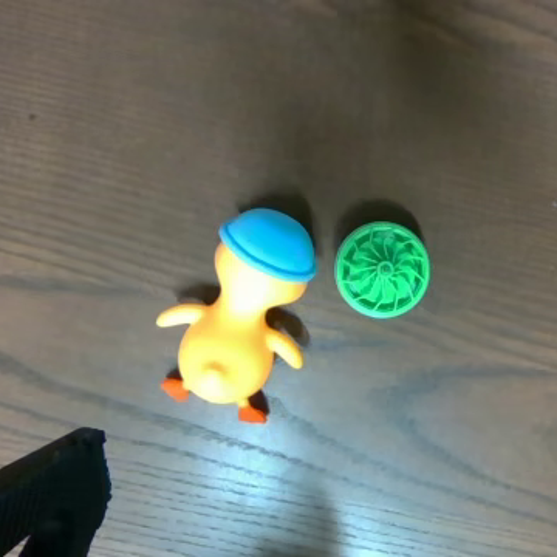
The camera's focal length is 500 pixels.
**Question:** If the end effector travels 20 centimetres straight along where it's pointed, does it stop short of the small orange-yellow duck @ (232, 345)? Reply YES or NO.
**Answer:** NO.

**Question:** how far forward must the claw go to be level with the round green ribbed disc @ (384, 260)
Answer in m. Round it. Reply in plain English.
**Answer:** Looking down the gripper's axis, the fingertips are behind the round green ribbed disc @ (384, 260) by 0.18 metres.

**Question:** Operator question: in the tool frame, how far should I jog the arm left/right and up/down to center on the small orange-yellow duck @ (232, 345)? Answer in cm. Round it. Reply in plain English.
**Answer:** To line the gripper up with the small orange-yellow duck @ (232, 345) in its own frame, it should move 5 centimetres to the left and 7 centimetres down.

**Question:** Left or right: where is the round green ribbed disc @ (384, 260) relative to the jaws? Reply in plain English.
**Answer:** The lateral correction needed for the round green ribbed disc @ (384, 260) is to the right.

